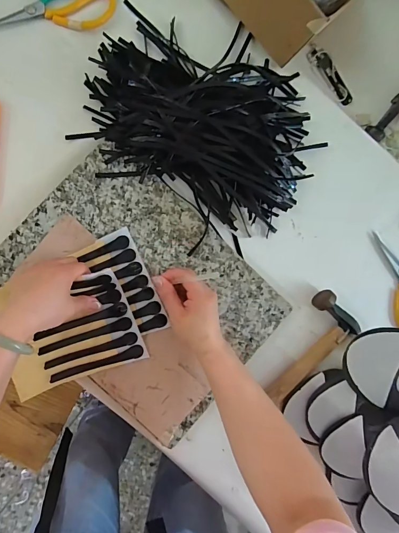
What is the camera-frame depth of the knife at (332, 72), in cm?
58.3
